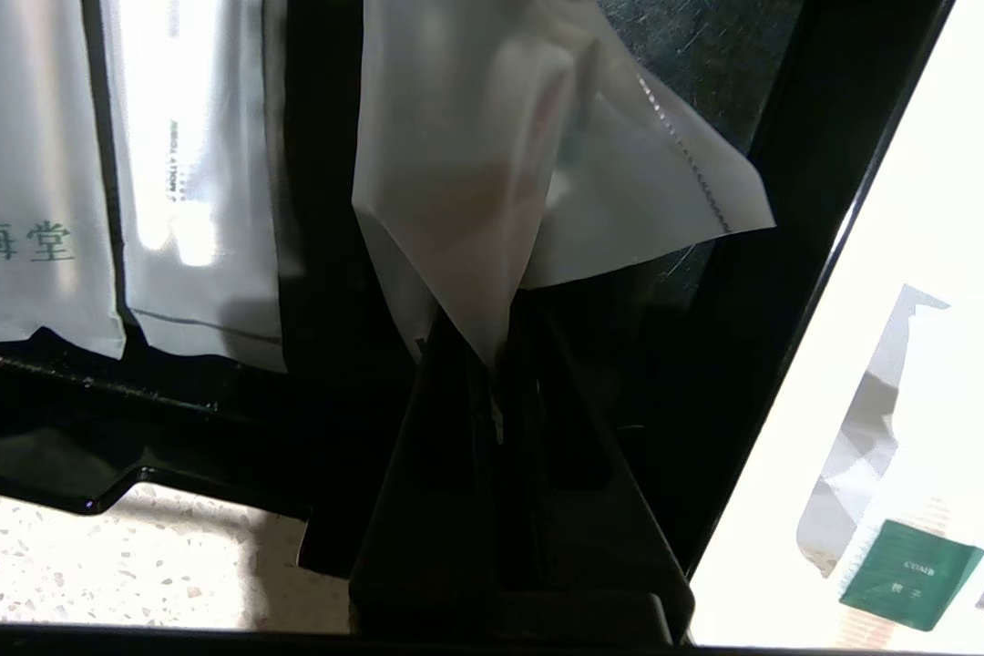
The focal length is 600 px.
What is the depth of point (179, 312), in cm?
14.1
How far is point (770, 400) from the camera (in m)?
0.112
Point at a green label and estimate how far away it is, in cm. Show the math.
Pixel: (917, 566)
Edges: (864, 559), (956, 592)
Apparent span = √((956 - 864)² + (592 - 559)²) = 98 px
Physical span ≈ 2.8 cm
Distance from the camera = focal length × physical span / apparent span = 600 × 2.8 / 98 = 17.1 cm
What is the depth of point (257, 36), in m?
0.122
